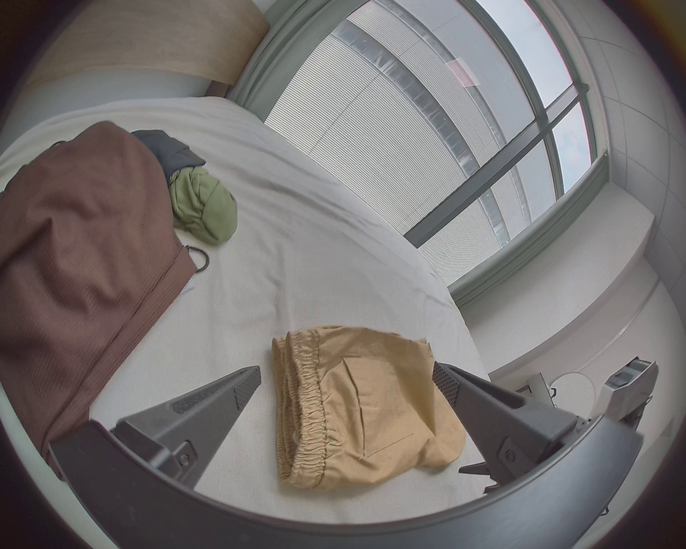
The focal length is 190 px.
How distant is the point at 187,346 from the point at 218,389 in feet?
0.414

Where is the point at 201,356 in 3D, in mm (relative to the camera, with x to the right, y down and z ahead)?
(-134, 77, 140)

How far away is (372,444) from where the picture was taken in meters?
0.159

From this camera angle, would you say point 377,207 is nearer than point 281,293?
No

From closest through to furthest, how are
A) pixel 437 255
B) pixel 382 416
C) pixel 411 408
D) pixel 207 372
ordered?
pixel 207 372, pixel 382 416, pixel 411 408, pixel 437 255

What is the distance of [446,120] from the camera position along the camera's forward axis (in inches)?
35.11

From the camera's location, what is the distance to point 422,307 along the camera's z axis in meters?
0.631

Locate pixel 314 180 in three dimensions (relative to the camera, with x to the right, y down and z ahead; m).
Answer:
(-0.110, -0.367, 0.668)

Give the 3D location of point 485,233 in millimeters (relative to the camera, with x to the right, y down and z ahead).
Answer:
(1271, -368, 1385)

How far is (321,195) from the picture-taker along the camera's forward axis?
1.999 ft

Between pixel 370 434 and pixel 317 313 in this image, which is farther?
pixel 317 313

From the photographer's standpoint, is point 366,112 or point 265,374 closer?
point 265,374

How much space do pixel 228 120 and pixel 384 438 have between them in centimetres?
94.4

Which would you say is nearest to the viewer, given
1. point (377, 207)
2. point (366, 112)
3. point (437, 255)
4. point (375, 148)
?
point (366, 112)

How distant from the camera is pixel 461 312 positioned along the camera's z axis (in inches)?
71.75

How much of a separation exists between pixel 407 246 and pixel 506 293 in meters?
1.390

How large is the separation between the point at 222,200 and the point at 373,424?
34.8 cm

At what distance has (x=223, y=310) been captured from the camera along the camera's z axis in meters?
0.184

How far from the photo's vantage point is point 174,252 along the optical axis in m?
0.160

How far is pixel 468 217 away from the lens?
4.213 ft

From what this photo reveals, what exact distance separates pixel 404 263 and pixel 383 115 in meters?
0.911

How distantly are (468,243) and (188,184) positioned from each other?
1.843 meters

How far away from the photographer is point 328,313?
0.973 feet
